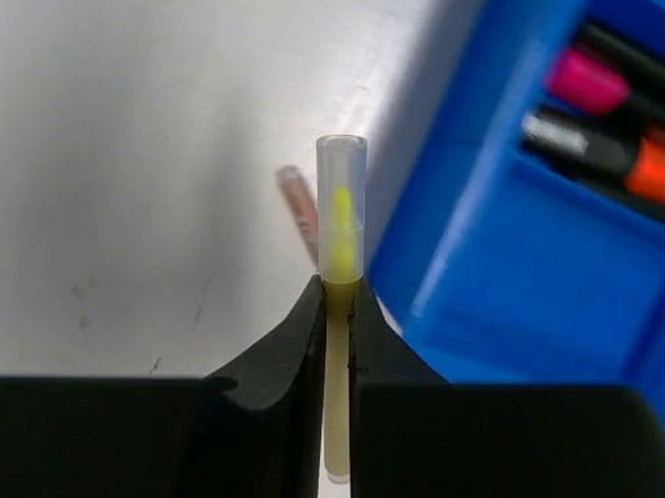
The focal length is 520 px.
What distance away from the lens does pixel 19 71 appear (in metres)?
0.232

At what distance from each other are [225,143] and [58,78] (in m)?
0.077

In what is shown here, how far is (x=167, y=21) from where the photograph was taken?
0.235 metres

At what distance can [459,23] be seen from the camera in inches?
9.93

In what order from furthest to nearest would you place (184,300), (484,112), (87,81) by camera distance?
(184,300)
(87,81)
(484,112)

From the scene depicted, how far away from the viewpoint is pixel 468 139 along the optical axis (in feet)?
0.695

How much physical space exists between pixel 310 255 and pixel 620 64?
0.600 feet

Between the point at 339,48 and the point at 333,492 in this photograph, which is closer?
the point at 339,48

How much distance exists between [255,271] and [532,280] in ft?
0.502

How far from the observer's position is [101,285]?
0.841 ft

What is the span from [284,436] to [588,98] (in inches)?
9.81

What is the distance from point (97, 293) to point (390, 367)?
211 millimetres

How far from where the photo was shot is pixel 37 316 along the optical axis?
0.255 m

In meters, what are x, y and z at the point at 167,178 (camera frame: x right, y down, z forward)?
(-0.078, -0.033, 0.250)

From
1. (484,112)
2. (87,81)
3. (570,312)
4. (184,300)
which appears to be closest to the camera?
(484,112)

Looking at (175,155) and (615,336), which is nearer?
(175,155)

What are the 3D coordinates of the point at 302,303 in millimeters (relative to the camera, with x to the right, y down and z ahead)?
(-7, 13, 124)

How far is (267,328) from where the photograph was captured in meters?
0.272

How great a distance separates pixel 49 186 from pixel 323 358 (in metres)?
0.189

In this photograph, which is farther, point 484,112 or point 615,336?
point 615,336

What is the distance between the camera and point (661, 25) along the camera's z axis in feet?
0.734

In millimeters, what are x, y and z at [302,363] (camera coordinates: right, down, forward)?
(-5, 19, 88)

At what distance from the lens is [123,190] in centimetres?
24.8
